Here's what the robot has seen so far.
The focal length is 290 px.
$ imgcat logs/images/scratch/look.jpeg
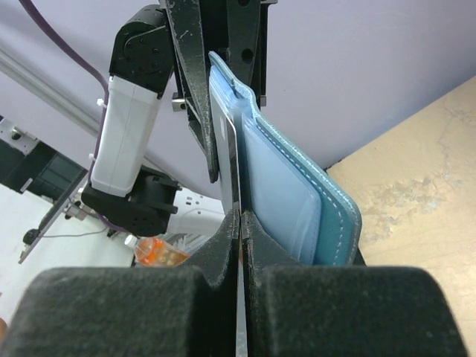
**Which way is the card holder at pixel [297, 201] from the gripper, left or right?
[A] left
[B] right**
[B] right

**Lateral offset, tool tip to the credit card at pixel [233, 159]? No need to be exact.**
left: 3 mm

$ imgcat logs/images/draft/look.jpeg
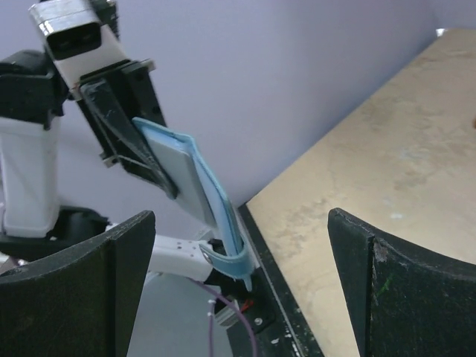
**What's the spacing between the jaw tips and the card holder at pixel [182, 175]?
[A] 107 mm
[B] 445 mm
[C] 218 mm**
[A] 107 mm

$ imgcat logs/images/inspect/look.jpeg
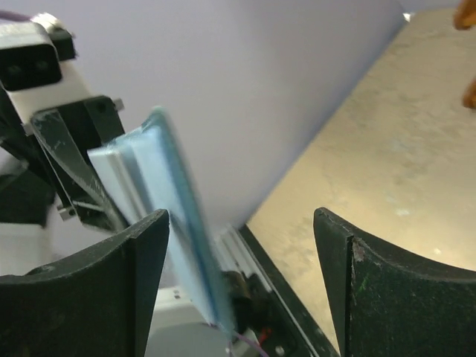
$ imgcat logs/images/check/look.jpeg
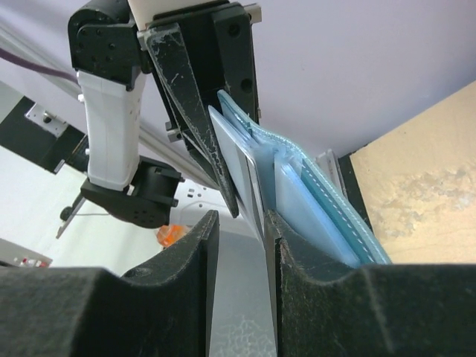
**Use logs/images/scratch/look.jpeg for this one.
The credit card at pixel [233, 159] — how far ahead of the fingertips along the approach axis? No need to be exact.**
13 mm

